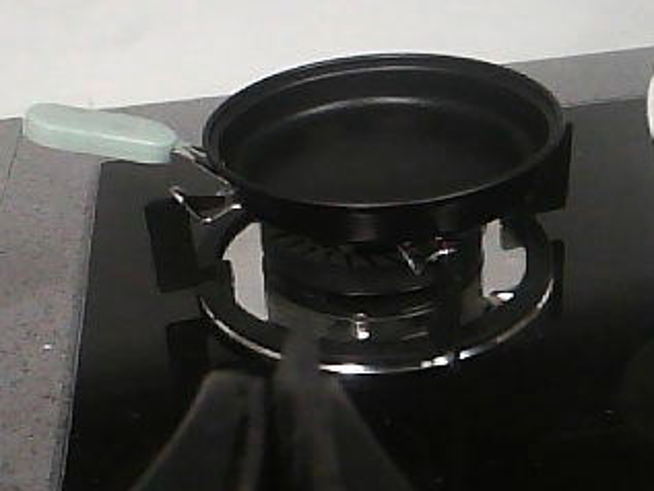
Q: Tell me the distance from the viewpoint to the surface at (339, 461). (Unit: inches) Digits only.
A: 3.7
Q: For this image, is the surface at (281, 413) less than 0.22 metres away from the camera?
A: yes
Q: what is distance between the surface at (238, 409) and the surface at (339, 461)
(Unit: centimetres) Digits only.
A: 1.8
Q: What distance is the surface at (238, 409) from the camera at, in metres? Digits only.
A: 0.109
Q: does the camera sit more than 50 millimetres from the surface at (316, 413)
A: yes
